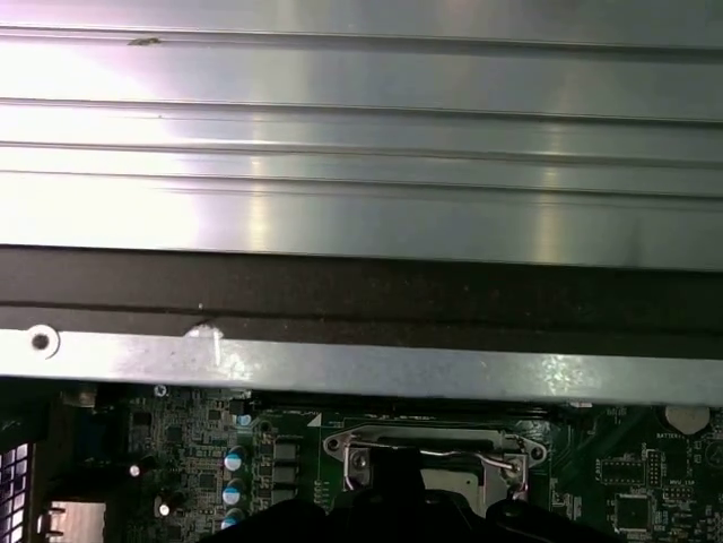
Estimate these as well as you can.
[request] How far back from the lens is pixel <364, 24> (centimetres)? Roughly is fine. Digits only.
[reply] 24
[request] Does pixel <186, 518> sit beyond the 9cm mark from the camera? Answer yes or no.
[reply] Yes
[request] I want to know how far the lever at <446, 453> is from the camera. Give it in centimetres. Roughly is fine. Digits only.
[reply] 20
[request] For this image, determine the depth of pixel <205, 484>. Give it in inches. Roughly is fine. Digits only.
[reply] 8
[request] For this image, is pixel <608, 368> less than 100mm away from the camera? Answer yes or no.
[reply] Yes
